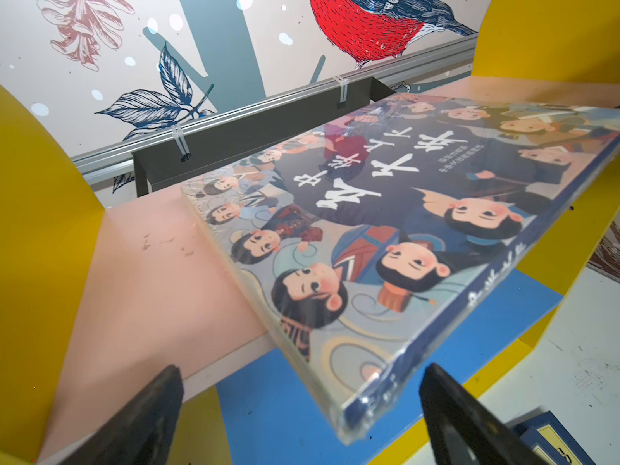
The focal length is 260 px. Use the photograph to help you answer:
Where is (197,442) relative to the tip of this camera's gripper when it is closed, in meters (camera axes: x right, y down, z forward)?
(-0.095, 0.125, 0.136)

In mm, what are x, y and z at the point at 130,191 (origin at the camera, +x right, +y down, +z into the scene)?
(-300, -64, 423)

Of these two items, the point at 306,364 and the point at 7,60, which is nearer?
the point at 306,364

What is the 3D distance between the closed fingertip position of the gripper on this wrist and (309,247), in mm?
48

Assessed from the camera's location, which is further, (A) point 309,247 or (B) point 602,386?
(B) point 602,386

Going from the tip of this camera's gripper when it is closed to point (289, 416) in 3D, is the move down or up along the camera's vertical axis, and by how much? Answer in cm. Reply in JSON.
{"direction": "down", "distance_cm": 16.6}

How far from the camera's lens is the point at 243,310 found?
12.5cm

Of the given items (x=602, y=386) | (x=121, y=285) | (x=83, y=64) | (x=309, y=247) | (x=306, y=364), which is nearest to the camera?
(x=306, y=364)

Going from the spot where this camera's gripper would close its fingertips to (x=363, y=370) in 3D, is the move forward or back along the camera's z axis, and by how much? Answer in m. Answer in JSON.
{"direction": "back", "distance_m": 0.022}

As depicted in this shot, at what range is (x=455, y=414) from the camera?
3.03 inches

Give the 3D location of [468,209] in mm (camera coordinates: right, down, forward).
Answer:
(70, -10, 118)

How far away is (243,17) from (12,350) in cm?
45.4

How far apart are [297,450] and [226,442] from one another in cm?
8.6

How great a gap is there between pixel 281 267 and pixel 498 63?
16.22 inches

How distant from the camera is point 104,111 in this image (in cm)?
36.2

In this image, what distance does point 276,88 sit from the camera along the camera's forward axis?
45.4cm

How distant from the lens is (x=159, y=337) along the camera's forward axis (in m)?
0.120

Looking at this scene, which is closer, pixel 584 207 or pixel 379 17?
pixel 584 207

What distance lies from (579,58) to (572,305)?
1.512ft

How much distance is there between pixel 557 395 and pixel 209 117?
0.678 metres

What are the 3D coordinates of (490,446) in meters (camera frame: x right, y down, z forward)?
(0.042, 0.047, 0.064)

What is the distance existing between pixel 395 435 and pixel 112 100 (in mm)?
549

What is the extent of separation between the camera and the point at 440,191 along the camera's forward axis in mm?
133

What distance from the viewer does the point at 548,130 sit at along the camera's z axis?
0.161 meters

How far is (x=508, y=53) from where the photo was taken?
1.089 feet

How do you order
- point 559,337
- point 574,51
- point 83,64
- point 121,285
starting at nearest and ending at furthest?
point 121,285 → point 574,51 → point 83,64 → point 559,337

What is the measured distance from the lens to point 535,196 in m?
0.117
